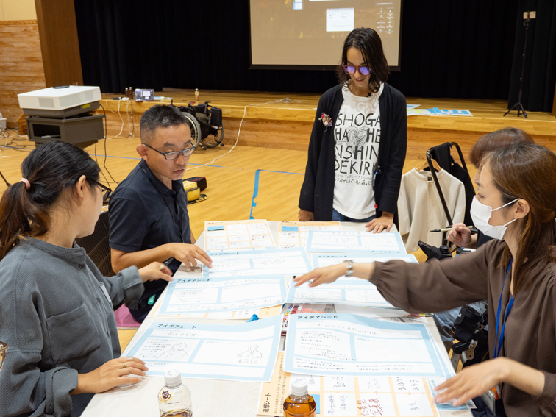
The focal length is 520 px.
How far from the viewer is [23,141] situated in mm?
8790

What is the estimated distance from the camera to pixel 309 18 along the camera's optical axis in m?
8.21

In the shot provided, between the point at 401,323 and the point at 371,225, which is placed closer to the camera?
the point at 401,323

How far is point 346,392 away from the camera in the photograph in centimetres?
115

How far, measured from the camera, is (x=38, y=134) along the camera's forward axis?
4058 millimetres

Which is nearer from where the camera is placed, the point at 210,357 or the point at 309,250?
the point at 210,357

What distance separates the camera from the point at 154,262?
1.75 m

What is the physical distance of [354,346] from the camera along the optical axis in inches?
52.1

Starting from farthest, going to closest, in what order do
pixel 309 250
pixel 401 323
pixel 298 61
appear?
pixel 298 61, pixel 309 250, pixel 401 323

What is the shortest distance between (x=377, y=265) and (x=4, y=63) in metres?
9.80

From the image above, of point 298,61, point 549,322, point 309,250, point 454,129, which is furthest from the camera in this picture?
point 298,61

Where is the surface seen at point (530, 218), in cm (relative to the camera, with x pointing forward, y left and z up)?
(128, -64, -2)

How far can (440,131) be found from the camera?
6643 mm

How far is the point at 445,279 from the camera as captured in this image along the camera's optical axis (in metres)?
1.53

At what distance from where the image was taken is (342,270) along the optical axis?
1600mm

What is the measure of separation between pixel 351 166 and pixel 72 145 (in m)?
1.48

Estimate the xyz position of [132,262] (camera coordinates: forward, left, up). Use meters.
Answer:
(1.96, 0.54, -0.20)

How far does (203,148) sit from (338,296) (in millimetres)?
6212

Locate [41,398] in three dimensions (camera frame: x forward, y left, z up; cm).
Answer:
(118, 53, -43)

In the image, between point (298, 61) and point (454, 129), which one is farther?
point (298, 61)

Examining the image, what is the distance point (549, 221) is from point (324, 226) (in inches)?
46.2

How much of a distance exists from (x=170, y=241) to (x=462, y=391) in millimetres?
1344

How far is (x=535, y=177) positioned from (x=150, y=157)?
4.51ft
